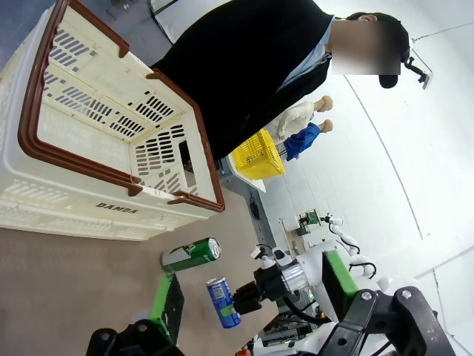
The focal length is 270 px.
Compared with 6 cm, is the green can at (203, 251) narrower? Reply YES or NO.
YES
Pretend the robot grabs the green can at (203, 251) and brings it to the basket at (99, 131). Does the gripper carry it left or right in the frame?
Left
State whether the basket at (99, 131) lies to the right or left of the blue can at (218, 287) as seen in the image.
Left
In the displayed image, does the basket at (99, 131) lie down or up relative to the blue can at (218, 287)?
Up
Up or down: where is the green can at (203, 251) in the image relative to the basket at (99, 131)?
Down
